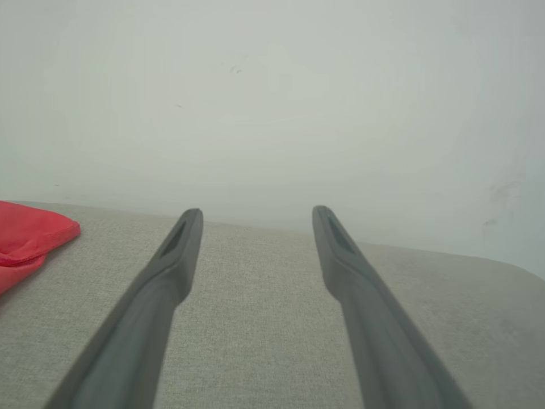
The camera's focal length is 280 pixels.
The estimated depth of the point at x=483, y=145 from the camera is 26 in.
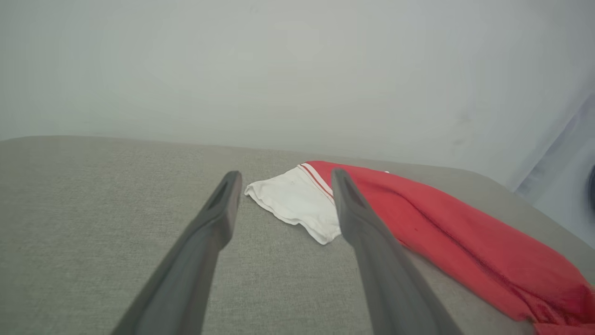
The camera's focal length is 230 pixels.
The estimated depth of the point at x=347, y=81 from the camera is 24 in.
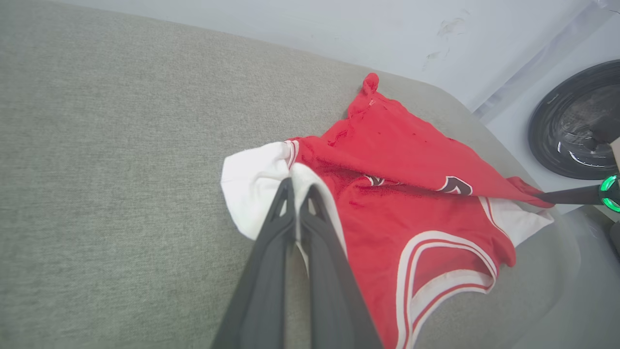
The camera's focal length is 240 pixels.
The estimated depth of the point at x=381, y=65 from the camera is 30 in.
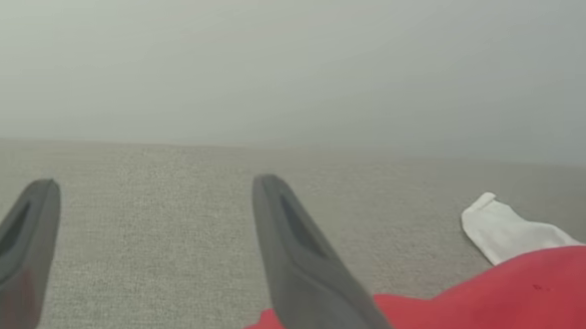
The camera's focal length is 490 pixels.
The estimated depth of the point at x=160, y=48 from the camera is 22 in.
